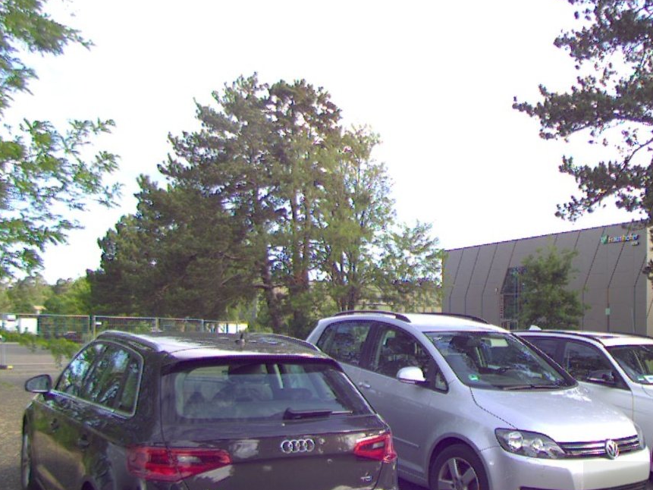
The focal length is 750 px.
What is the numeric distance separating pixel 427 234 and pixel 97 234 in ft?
137

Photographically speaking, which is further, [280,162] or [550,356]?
[280,162]

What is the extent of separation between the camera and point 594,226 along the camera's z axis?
60.7m

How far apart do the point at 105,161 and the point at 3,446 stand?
16.5 ft

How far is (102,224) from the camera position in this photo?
75582 millimetres

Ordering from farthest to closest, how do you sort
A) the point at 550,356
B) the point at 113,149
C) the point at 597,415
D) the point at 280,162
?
the point at 280,162, the point at 113,149, the point at 550,356, the point at 597,415

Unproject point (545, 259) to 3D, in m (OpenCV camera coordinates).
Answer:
(14.72, 0.85, 49.11)

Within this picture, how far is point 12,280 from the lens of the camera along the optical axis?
11034mm

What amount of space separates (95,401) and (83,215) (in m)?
11.2

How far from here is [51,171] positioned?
11134 millimetres

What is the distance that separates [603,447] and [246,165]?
4548 centimetres

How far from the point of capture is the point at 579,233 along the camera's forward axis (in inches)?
2455

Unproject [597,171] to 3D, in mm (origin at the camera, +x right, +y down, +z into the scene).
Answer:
(6197, -1620, 16810)

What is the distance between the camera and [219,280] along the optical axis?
1951 inches

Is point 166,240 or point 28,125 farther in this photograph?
point 166,240

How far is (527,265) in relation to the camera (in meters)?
49.2

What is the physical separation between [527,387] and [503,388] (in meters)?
0.20

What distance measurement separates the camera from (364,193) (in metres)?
45.9

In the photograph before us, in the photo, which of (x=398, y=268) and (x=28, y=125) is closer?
(x=28, y=125)

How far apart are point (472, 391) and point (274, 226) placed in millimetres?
39271

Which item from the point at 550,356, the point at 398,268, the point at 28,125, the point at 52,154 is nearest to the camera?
the point at 550,356

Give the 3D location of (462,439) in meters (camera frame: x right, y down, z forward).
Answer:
(1.05, 1.45, 5.62)

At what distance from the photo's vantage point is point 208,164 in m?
50.4
